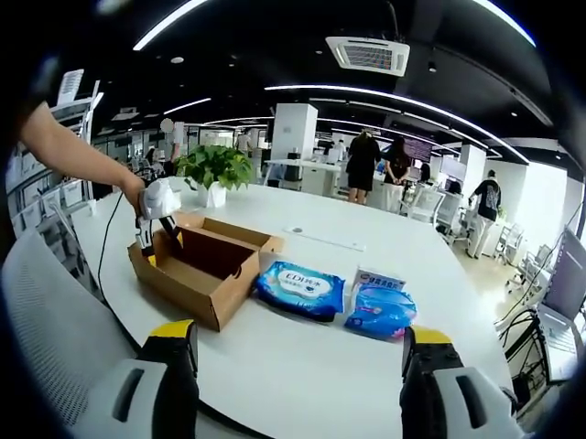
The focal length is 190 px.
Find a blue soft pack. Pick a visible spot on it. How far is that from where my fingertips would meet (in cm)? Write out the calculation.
Where the fingertips would meet: pixel (316, 314), depth ≈ 12.8 cm
Blue soft pack: pixel (308, 293), depth ≈ 36.5 cm
Ahead = object depth - fingertip depth = 36.5 - 12.8 = 23.7 cm
Right of the fingertips ≈ 0.4 cm
Down from the fingertips ≈ 5.6 cm
Straight-line distance = sqrt(ahead^2 + right^2 + down^2) = sqrt(23.7^2 + 0.4^2 + 5.6^2) = 24.4 cm
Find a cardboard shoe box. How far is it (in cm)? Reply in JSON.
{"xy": [206, 278], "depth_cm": 41.1}
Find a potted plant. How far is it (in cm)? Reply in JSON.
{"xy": [218, 168], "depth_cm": 75.6}
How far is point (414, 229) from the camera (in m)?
0.897
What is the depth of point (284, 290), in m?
0.368
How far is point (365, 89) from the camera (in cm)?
327.4
